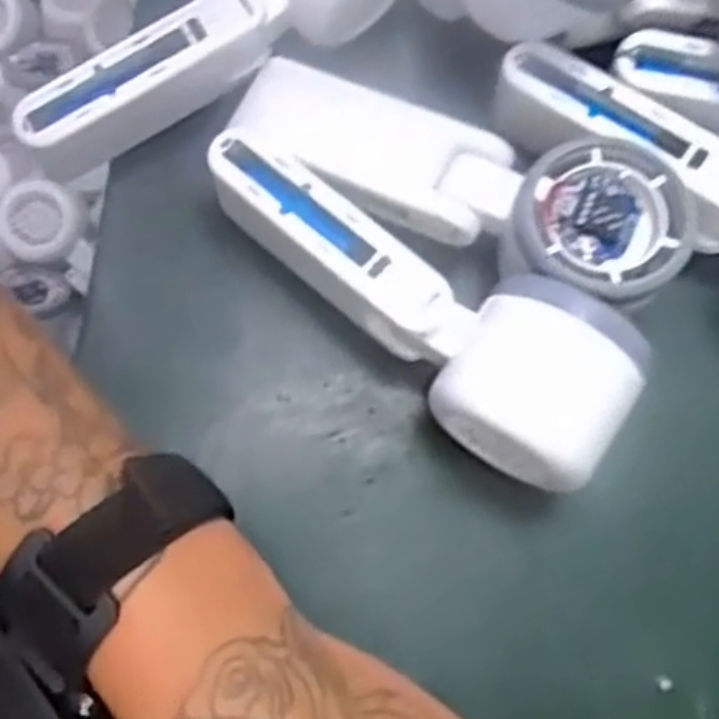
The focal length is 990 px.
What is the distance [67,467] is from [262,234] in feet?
0.385

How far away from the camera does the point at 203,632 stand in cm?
27.3

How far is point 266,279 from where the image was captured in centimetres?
37.9

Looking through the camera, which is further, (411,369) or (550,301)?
(411,369)

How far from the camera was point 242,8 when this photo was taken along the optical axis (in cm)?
35.1

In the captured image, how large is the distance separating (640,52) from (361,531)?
20.1 cm

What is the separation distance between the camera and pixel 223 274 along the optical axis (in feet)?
1.239

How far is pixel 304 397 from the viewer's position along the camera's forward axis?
367 millimetres

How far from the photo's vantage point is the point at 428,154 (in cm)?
35.4

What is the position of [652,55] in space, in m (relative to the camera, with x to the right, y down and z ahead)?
(0.106, -0.113, 0.369)

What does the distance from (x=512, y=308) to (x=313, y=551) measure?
111mm

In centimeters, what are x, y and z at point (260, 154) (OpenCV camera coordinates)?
(-3.6, -7.3, 34.6)

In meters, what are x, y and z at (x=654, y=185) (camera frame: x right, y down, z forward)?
(0.098, -0.059, 0.341)

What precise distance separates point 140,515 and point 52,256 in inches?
16.20

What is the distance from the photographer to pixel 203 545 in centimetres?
28.3

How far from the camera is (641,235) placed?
0.338 metres

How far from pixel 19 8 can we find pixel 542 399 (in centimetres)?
52.1

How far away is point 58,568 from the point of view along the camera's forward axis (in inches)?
10.43

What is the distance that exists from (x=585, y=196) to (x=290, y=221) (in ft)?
0.328

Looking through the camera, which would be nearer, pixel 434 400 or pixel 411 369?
pixel 434 400
